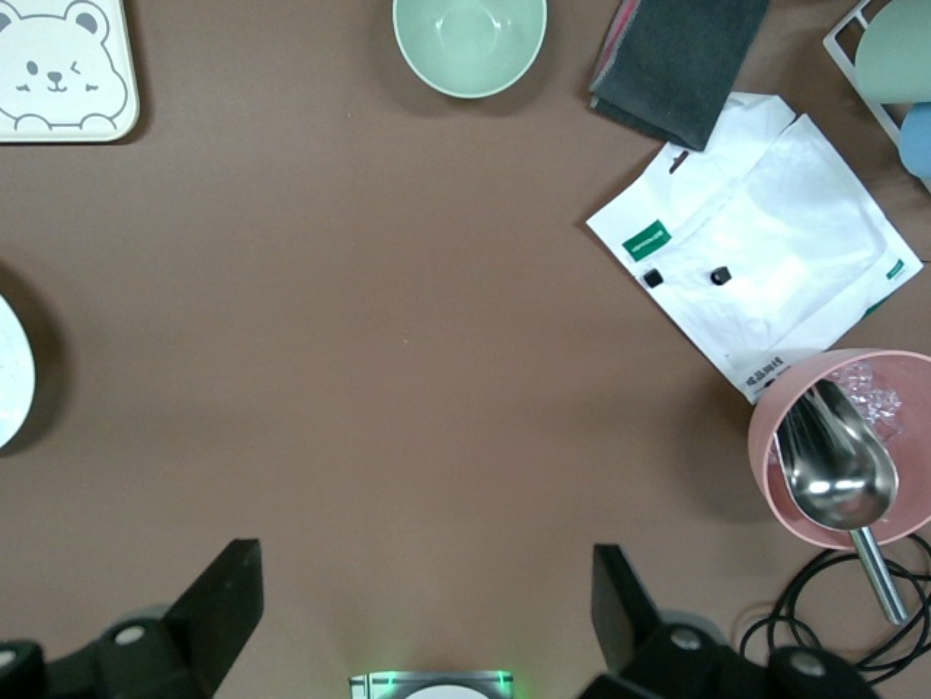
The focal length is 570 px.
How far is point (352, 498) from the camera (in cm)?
60.3
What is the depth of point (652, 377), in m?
0.58
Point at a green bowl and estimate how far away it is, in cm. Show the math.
Position in the image: (470, 50)
Edges: (400, 49), (538, 49)
Span in pixels = 538 - 400 = 138 px
Real span ≈ 11.1 cm
Depth = focal length * real span / span in pixels = 570 * 11.1 / 138 = 45.8 cm
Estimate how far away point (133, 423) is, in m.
0.57
